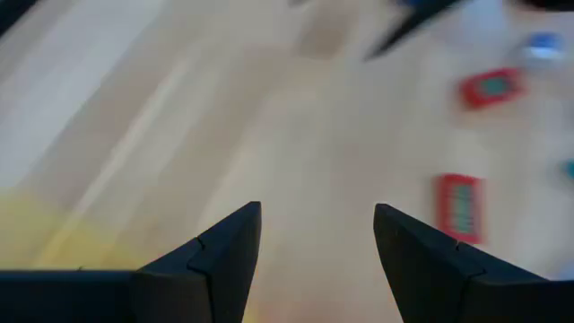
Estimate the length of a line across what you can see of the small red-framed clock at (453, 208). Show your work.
Physical size ≈ 4.1 cm
Endpoints: (438, 208), (481, 208)
Size in pixels = 481 - 438 = 43 px
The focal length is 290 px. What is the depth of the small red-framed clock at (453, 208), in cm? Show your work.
Distance from the camera = focal length * physical size / size in pixels = 290 * 4.1 / 43 = 27.7 cm
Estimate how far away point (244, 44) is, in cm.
30.0
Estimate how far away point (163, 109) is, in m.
0.266
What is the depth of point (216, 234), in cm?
7.7
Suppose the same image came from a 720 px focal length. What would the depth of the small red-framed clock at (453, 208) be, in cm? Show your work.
Distance from the camera = focal length * physical size / size in pixels = 720 * 4.1 / 43 = 68.7 cm
